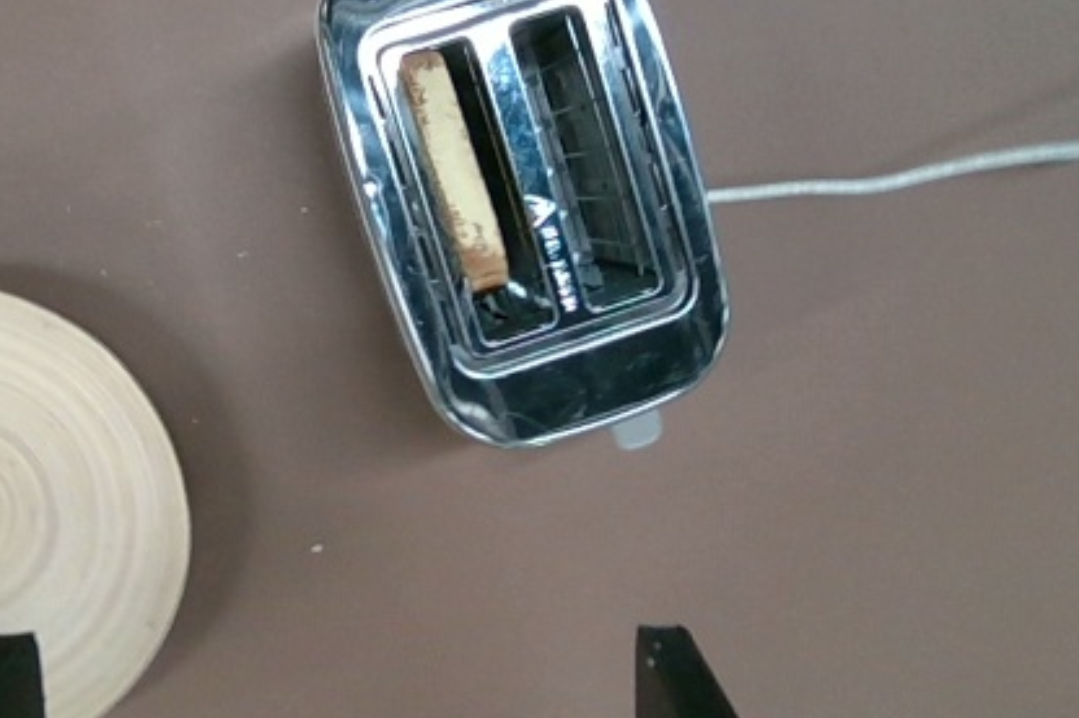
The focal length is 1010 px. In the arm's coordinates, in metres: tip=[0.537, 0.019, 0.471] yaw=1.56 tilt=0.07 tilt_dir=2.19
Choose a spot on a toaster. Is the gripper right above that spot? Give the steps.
Toaster: at (517, 203)
Going straight down, the gripper lands at: (342, 321)
Error right in the picture ≈ 0.082 m
Error up in the picture ≈ 0.073 m
Picture right, in the arm's axes = (cos(yaw), sin(yaw)) = (cos(1.56), sin(1.56)) = (0.011, 1.000)
Picture up, in the arm's axes = (-sin(yaw), cos(yaw)) = (-1.000, 0.011)
Move = error right × picture right + error up × picture up = 0.082 × (0.011, 1.000) + 0.073 × (-1.000, 0.011) = (-0.072, 0.083) m
Goal = tip + move = (0.537, 0.019) + (-0.072, 0.083) = (0.465, 0.102) m
Length of the move = √((-0.072)² + 0.083²) = 0.110 m
Lined up (within 0.02 m)? 0.110 ≥ 0.02, so no
